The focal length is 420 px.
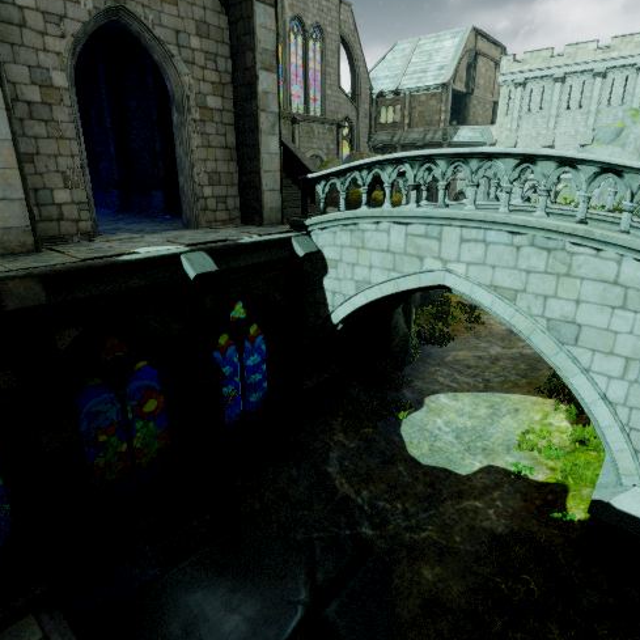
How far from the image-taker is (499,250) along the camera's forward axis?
8259 millimetres

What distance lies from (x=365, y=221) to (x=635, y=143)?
1469 inches

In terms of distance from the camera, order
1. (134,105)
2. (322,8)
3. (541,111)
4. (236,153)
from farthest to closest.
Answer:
(541,111), (322,8), (134,105), (236,153)

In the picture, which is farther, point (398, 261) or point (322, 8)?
point (322, 8)

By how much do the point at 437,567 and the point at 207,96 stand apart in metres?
12.8

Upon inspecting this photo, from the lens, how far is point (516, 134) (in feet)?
135

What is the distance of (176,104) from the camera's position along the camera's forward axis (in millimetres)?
10939

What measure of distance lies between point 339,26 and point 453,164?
113 ft

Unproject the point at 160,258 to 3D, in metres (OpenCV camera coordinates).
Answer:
(-3.14, -1.21, 8.26)

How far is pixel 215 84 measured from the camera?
11.4 m

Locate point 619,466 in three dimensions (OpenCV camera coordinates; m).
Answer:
(5.60, 2.73, 7.79)

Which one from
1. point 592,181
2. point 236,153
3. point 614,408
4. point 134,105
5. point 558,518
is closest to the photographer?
point 592,181

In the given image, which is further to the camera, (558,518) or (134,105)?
(134,105)

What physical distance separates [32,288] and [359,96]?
129ft

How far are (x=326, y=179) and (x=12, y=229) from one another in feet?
22.8

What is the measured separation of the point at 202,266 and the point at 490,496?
882 centimetres

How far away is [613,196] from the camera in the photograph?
373 inches

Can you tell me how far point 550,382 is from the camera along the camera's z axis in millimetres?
14906

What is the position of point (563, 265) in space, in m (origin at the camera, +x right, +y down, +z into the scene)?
(4.44, -1.01, 7.58)

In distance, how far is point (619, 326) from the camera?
23.8 feet

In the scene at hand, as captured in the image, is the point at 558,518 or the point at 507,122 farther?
the point at 507,122

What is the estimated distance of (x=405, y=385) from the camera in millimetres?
15815

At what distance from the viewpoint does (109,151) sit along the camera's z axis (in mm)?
16908
